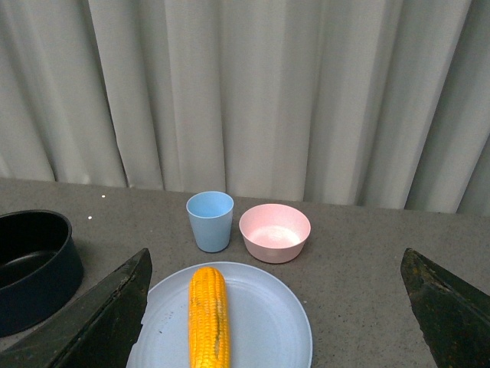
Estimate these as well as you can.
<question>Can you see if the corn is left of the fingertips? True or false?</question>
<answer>true</answer>
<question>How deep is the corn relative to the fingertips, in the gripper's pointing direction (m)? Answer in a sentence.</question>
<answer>Counting only the direction the gripper points, the corn is ahead of the jaw tips by 0.15 metres.</answer>
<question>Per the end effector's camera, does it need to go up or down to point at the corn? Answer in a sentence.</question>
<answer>Aiming the end effector at the corn requires, in the camera image, a move down.</answer>
